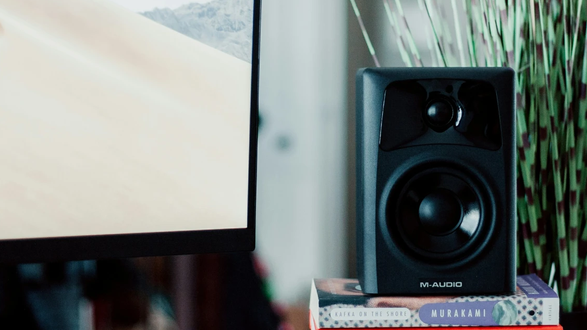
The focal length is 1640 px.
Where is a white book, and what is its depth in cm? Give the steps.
Pixel: (432, 308)
Edges: (309, 308), (559, 308)
Size in the image = 559 - 309 = 250 px
True size ~ 21.0 cm
Distance = focal length * true size / size in the image = 1640 * 21.0 / 250 = 137.8 cm
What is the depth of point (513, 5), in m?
1.53
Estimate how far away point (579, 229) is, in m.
1.54
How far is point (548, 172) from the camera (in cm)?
153.7
